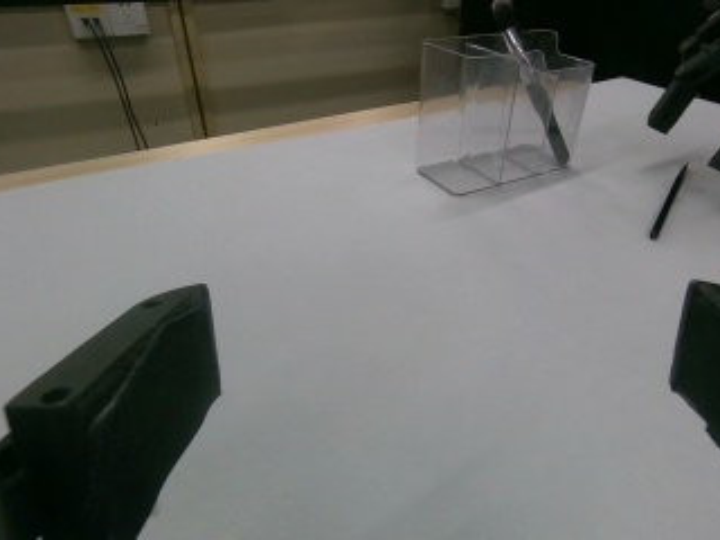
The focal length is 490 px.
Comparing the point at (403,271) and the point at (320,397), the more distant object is the point at (403,271).
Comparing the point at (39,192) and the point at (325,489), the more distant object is the point at (39,192).
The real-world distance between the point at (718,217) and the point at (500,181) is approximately 162 millimeters.
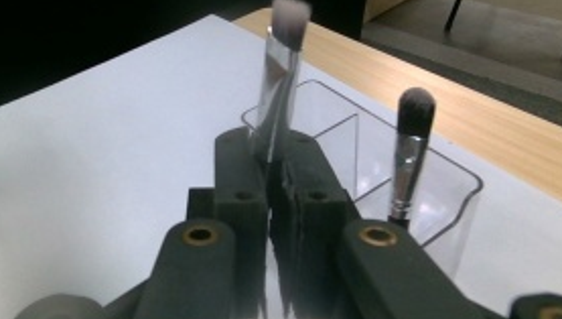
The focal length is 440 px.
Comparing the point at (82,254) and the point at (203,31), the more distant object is the point at (203,31).
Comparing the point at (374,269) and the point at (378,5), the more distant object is the point at (378,5).
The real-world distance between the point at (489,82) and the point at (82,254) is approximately 1535 millimeters.
